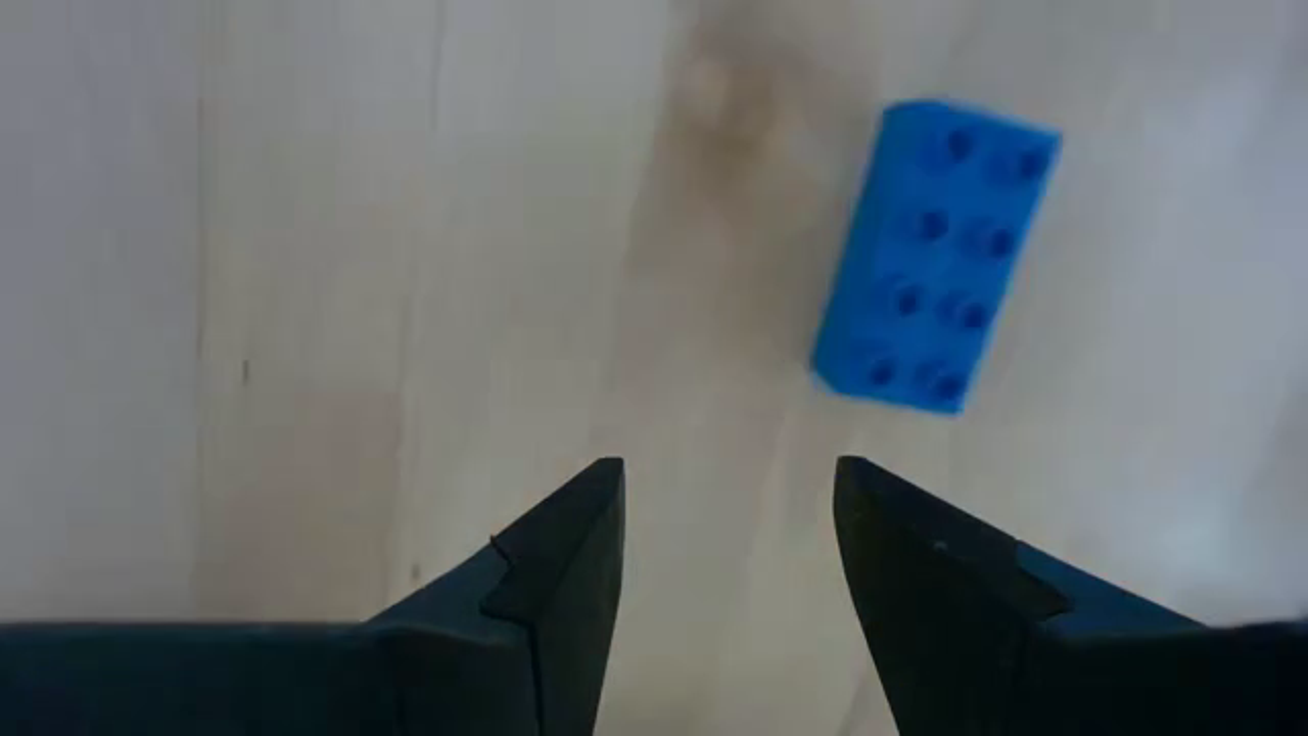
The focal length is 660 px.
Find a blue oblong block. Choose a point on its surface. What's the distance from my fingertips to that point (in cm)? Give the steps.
Where the fingertips would meet: pixel (721, 491), depth ≈ 11.0 cm
Blue oblong block: pixel (939, 258), depth ≈ 14.4 cm
Ahead = object depth - fingertip depth = 14.4 - 11.0 = 3.4 cm
Right of the fingertips ≈ 5.1 cm
Down from the fingertips ≈ -4.5 cm
Distance = sqrt(ahead^2 + right^2 + down^2) = sqrt(3.4^2 + 5.1^2 + (-4.5)^2) = 7.6 cm
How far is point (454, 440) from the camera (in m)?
0.166
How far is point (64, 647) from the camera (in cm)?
3.5
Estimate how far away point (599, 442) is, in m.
0.171
